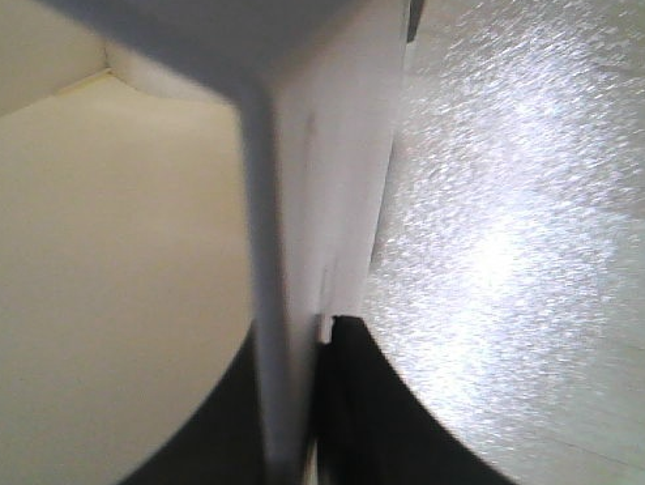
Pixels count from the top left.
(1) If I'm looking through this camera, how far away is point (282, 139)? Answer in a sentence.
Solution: That's 92 millimeters.
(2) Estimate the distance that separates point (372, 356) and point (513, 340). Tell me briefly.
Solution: Looks like 541 millimeters.
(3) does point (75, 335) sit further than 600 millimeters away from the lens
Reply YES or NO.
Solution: NO
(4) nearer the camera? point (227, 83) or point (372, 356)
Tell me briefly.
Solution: Looks like point (227, 83).
